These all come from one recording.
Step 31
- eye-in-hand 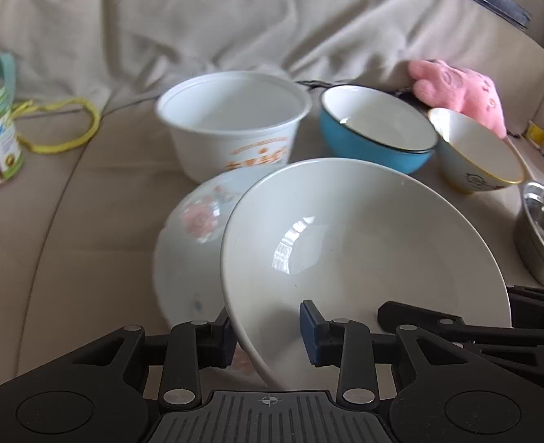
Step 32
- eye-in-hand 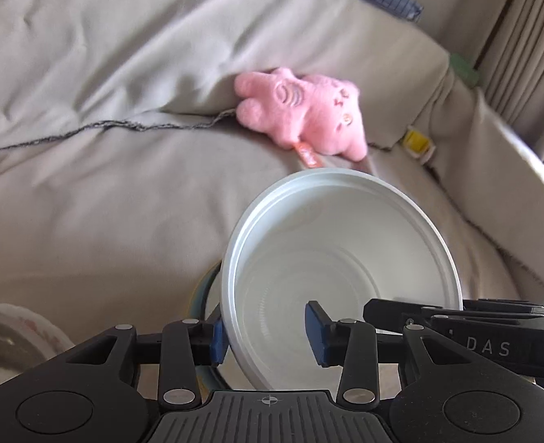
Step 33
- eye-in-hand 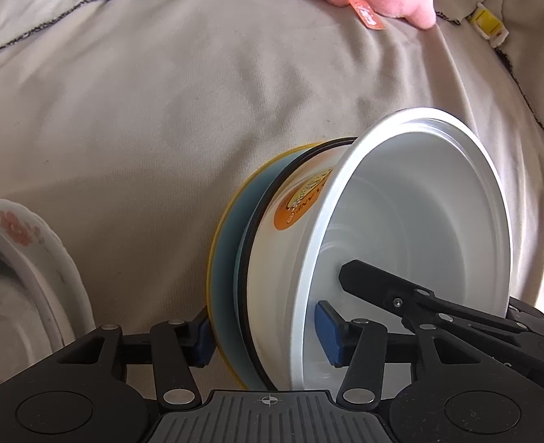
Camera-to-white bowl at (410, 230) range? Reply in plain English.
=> I'd estimate 15.5 cm.
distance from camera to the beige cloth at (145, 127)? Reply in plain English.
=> Roughly 21.4 cm.
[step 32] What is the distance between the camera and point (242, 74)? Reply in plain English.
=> It's 44.4 cm away.
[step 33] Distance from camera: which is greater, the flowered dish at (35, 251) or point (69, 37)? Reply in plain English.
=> I'd go with point (69, 37).
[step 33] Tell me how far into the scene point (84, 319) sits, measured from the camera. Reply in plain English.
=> 14.8 cm, roughly.
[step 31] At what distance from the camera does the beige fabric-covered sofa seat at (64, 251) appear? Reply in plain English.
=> I'd estimate 25.5 cm.
